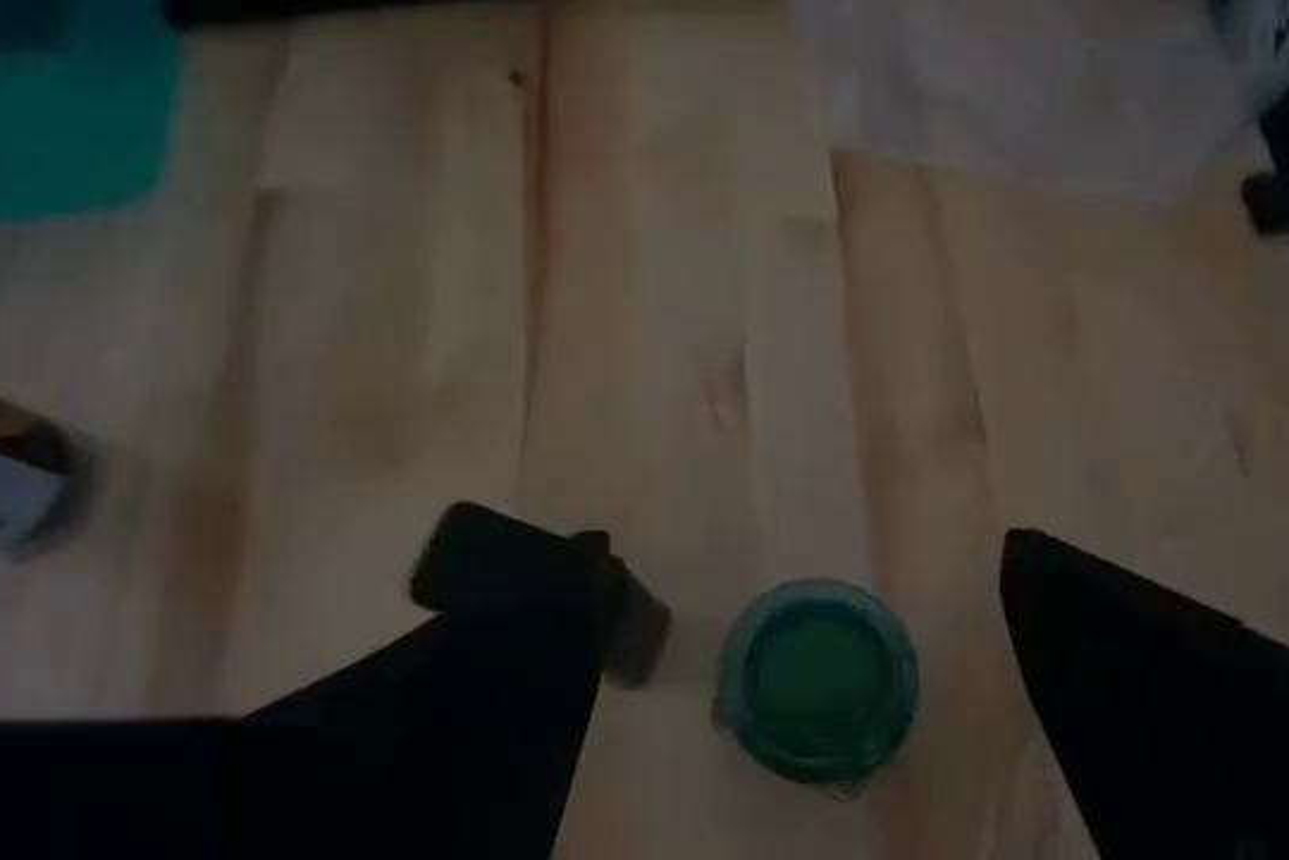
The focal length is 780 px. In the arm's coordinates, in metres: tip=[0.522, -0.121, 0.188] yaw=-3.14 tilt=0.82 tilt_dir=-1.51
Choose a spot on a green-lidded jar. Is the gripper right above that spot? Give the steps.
Green-lidded jar: at (819, 660)
Going straight down, the gripper lands at: (810, 665)
Offset right in the image ~ 0.002 m
Offset up in the image ~ 0.001 m
Image right, in the arm's axes = (cos(yaw), sin(yaw)) = (cos(-3.14), sin(-3.14)) = (-1.000, -0.002)
Image up, in the arm's axes = (-sin(yaw), cos(yaw)) = (0.002, -1.000)
Move = offset right * image right + offset up * image up = 0.002 * (-1.000, -0.002) + 0.001 * (0.002, -1.000) = (-0.002, -0.001) m
New position = tip + move = (0.522, -0.121) + (-0.002, -0.001) = (0.520, -0.122) m
Length of the move = sqrt((-0.002)**2 + (-0.001)**2) = 0.002 m
Lined up (within 0.02 m)? 0.002 < 0.02, so yes
